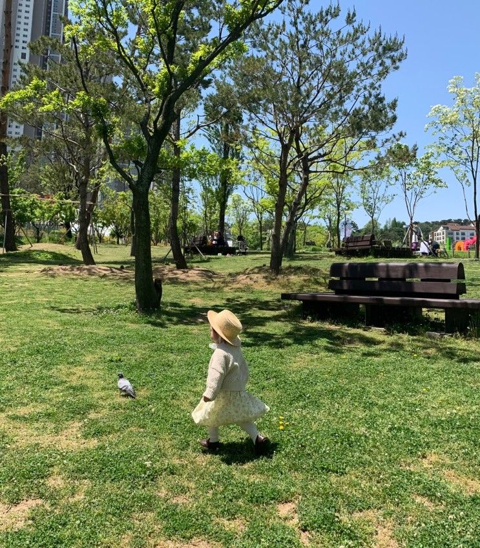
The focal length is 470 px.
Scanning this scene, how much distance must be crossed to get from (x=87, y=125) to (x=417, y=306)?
14549 millimetres

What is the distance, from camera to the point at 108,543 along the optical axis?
2.57m

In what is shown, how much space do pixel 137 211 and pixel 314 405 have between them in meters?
6.09

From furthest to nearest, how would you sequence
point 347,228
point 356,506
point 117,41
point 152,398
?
1. point 347,228
2. point 117,41
3. point 152,398
4. point 356,506

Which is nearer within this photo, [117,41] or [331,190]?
[117,41]

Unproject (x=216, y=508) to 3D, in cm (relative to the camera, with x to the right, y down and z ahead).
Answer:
(-14, 145, 291)

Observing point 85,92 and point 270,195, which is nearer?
point 85,92

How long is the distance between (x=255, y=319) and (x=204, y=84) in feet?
27.4

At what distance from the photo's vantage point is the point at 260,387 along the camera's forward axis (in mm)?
5195

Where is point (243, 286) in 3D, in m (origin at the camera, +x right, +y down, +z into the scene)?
(0.10, 0.38, 14.50)

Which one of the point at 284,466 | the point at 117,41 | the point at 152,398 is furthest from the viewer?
the point at 117,41

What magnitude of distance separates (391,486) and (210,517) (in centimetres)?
123

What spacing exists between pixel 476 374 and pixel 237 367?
3.43m

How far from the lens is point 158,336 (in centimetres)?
750

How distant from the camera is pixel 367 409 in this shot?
4520mm

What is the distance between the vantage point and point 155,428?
4.08 metres

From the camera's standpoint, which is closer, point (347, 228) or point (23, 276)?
point (23, 276)

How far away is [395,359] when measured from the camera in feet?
20.6

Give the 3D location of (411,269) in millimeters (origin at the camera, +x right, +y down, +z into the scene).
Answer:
(2881, -76, 7875)

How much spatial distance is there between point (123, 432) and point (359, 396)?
2401mm

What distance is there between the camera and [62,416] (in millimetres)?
4262

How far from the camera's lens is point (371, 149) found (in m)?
15.3

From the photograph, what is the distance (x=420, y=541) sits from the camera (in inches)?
102
